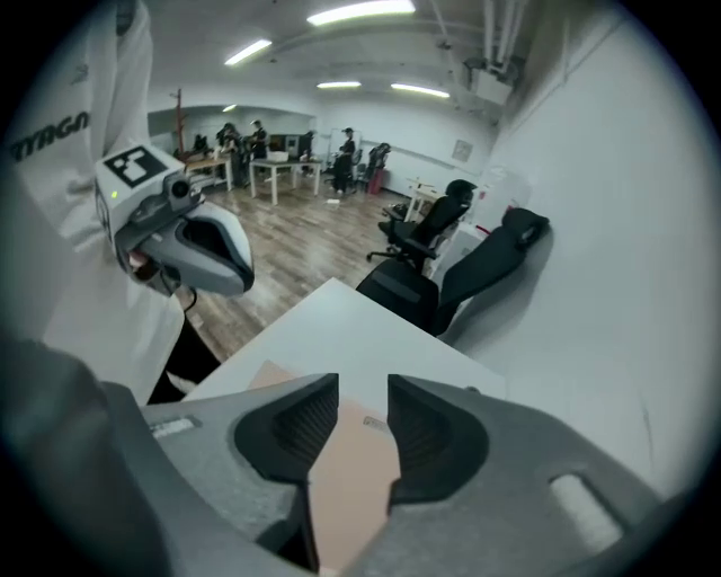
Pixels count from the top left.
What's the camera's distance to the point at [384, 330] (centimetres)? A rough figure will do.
43
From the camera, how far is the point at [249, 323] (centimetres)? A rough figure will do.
114
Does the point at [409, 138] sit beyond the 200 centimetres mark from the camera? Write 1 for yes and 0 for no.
1
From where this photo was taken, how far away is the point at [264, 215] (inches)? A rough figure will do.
95
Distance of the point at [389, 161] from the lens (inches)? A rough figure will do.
183
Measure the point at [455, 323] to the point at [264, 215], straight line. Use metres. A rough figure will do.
2.97
